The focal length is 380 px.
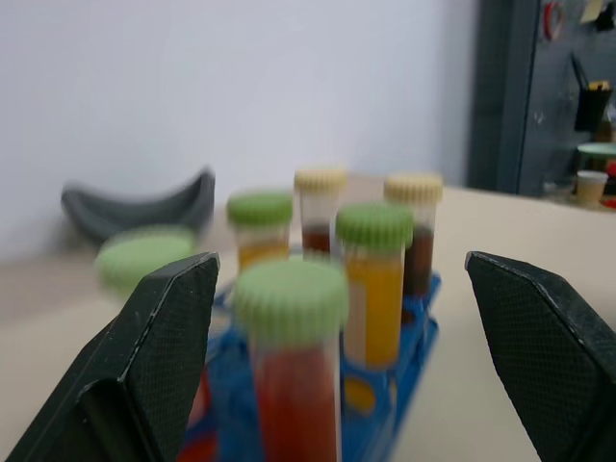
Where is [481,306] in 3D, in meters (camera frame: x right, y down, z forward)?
(0.043, 0.019, 0.093)

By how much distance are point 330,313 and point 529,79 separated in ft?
3.842

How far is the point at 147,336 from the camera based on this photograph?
6.2 centimetres

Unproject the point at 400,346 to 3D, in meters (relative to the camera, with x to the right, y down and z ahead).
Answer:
(0.050, 0.061, 0.202)

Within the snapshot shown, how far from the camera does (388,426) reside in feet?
0.586

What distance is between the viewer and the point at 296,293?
0.334 ft

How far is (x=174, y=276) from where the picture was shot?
0.076 m

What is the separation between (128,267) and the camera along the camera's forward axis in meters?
0.132

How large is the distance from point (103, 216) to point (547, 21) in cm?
116.4

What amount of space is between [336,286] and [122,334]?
2.27 inches

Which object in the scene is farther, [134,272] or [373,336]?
[373,336]

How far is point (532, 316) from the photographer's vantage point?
7.2 cm

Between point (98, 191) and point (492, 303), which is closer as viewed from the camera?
point (492, 303)

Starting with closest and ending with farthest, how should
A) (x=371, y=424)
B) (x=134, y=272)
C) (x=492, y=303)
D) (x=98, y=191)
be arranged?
(x=492, y=303)
(x=134, y=272)
(x=371, y=424)
(x=98, y=191)

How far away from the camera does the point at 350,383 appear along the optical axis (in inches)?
6.93

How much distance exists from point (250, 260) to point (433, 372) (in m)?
0.134

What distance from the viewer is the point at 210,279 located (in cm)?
9.6

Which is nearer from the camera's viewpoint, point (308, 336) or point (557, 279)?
point (557, 279)

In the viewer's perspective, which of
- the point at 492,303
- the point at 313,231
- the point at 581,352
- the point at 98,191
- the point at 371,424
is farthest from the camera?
the point at 98,191

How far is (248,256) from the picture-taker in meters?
0.202

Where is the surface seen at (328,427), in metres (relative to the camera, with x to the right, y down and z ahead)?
(0.007, 0.064, 0.123)

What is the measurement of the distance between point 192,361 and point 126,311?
2.0cm
